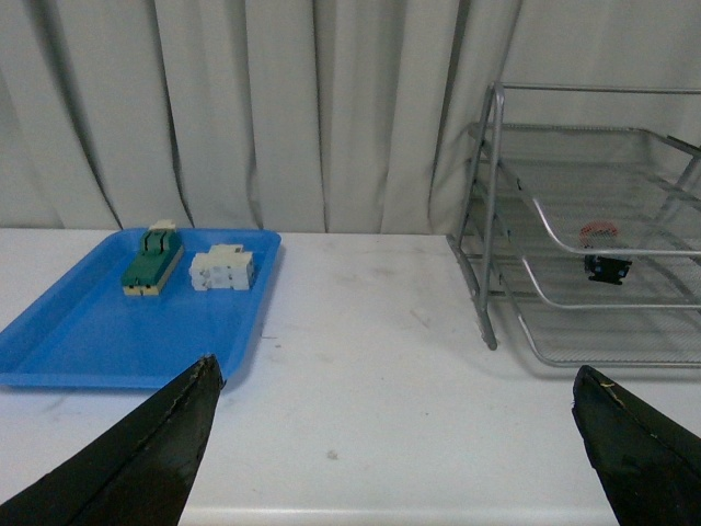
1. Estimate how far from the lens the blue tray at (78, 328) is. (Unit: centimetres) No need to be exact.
The blue tray at (78, 328) sits about 51 cm away.
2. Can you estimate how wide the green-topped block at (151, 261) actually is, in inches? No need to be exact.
Close to 2 in.
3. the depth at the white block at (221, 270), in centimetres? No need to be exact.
It's roughly 57 cm from the lens.
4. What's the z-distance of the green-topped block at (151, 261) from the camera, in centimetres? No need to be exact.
59 cm from the camera.
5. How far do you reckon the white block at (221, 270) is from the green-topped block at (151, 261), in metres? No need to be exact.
Around 0.10 m.
